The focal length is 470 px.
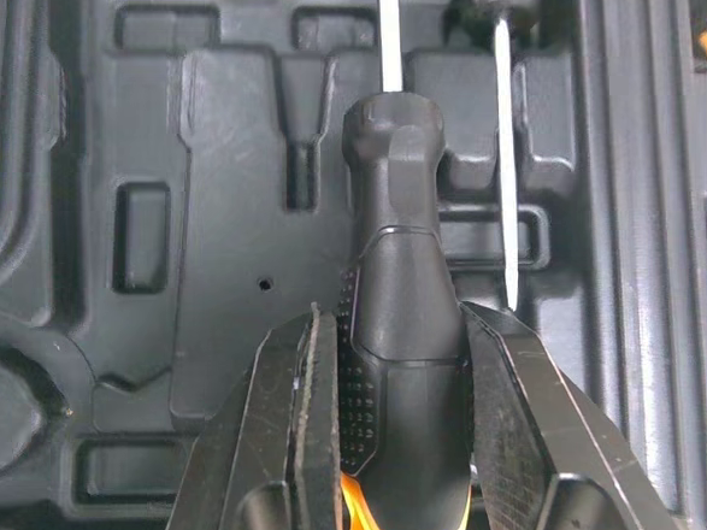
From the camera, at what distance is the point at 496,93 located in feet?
0.389

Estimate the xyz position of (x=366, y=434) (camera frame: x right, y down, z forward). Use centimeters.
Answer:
(0.2, 2.8, 7.8)

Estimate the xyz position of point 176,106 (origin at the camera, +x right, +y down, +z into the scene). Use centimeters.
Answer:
(-4.7, -4.2, 12.7)

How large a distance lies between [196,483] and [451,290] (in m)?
0.049

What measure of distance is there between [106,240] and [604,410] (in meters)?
0.129

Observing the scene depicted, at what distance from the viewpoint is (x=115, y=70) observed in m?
0.128

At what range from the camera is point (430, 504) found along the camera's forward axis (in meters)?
0.077

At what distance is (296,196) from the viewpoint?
0.388ft

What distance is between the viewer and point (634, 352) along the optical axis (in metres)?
0.107

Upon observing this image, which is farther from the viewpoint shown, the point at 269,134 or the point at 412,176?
the point at 269,134

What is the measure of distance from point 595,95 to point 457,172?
0.038 m

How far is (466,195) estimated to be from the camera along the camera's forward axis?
12.2cm

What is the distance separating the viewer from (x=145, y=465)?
0.118 meters

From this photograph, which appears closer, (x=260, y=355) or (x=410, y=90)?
(x=260, y=355)

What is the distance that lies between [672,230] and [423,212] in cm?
6.8

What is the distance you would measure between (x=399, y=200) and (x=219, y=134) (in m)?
0.057

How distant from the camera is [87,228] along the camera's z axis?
0.122 meters

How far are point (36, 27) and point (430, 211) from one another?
108 millimetres

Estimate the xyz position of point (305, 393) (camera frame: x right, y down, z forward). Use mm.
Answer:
(-7, 18, 65)

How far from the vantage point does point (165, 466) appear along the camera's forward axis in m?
0.119

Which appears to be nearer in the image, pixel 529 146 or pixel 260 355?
pixel 260 355
